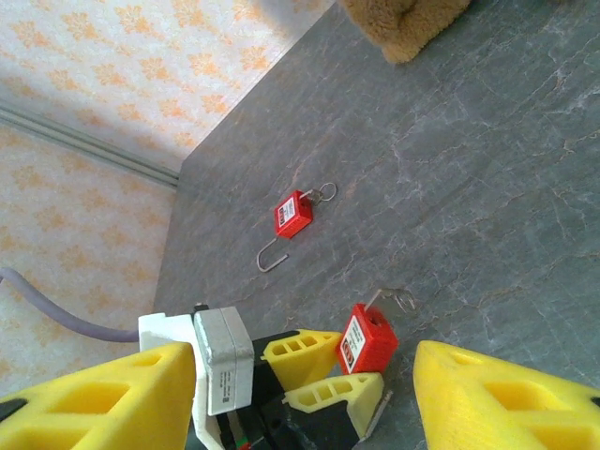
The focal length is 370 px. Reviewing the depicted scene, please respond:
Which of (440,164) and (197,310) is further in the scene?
(440,164)

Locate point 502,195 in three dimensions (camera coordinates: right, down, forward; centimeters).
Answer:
(13.9, -1.9, 25.5)

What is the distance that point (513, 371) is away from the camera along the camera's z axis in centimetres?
7.3

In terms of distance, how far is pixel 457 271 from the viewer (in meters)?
0.26

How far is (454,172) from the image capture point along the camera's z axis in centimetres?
29.2

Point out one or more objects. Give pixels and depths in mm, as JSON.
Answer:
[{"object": "loose padlock", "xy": [293, 214], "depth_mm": 410}]

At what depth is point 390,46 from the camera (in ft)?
1.17

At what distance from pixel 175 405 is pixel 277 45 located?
0.64m

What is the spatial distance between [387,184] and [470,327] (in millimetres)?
150

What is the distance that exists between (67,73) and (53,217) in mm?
286

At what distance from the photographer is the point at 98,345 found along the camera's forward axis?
718 millimetres

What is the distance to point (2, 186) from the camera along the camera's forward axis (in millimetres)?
704

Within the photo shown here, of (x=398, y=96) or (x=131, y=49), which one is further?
(x=131, y=49)

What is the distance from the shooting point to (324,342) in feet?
0.87

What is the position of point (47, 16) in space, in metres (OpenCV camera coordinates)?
(-0.410, -0.329, 0.581)

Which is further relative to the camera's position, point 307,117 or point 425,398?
point 307,117

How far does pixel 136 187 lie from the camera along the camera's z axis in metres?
0.89

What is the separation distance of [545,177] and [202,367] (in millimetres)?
238
